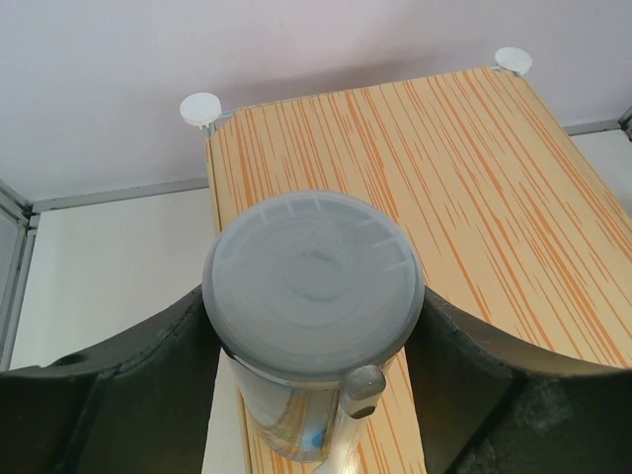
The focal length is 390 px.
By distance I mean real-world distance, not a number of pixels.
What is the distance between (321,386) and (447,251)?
7.95 inches

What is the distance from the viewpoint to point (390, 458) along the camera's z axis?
0.21 meters

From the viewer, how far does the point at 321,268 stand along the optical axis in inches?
4.44

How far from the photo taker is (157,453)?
8.1cm

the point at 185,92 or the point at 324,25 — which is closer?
the point at 324,25

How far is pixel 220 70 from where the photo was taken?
521 mm

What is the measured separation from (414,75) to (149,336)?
60.0 cm

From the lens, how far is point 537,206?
0.29 meters

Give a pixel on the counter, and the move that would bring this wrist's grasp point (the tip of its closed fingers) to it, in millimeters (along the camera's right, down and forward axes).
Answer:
[474,197], offset (123, -50, 149)

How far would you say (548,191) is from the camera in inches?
11.84

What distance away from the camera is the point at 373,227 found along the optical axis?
0.12 meters

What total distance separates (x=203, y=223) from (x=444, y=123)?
44.6cm

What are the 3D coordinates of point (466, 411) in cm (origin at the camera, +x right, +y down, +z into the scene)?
(3.1, 3.6, 7.9)

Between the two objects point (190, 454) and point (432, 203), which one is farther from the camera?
point (432, 203)

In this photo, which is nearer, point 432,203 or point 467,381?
point 467,381

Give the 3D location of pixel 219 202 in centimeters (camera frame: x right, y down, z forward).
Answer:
(-7.7, -2.7, 29.9)

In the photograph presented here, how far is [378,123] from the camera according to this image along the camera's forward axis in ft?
1.10

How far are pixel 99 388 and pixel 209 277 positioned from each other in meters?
0.05
